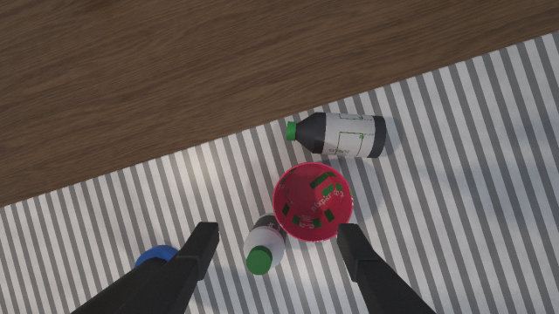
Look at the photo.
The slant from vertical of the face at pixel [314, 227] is 5°.
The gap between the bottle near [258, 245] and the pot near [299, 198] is 1.4 cm.
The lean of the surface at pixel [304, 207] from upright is 90°.
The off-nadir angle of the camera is 5°.
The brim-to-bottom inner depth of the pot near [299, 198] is 8.8 cm.
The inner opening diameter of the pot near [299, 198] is 9.9 cm.
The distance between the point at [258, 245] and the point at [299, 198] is 11.9 cm.
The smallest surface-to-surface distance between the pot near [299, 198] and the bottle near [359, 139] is 1.5 cm.
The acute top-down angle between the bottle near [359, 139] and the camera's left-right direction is 5°.
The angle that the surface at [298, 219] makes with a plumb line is 9°.
